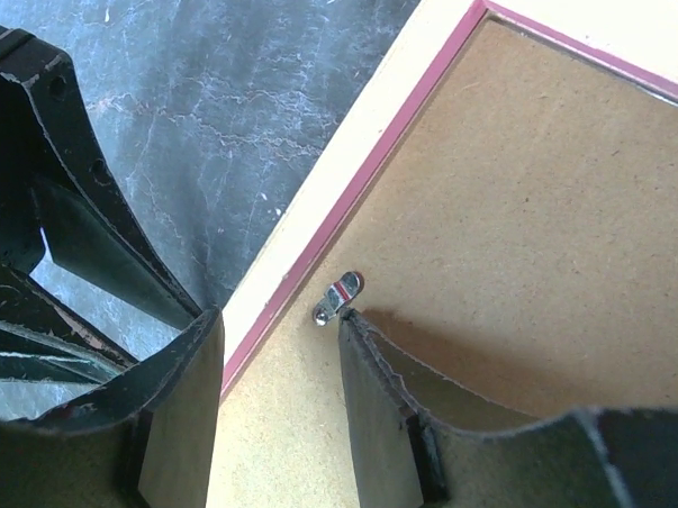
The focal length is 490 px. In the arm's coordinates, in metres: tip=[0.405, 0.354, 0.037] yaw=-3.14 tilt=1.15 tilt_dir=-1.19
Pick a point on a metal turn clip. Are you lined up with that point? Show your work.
Metal turn clip: pixel (339, 298)
Going straight down, the gripper lands at: (314, 319)
Offset right in the image ~ 0.011 m
Offset up in the image ~ 0.006 m
Image right, in the arm's axes = (cos(yaw), sin(yaw)) = (cos(-3.14), sin(-3.14)) = (-1.000, -0.002)
Image up, in the arm's axes = (-sin(yaw), cos(yaw)) = (0.002, -1.000)
Move = offset right * image right + offset up * image up = 0.011 * (-1.000, -0.002) + 0.006 * (0.002, -1.000) = (-0.011, -0.006) m
New position = tip + move = (0.405, 0.354) + (-0.011, -0.006) = (0.394, 0.348) m
Distance to move = sqrt((-0.011)**2 + (-0.006)**2) = 0.013 m
Lined up (within 0.02 m)? 0.013 < 0.02, so yes
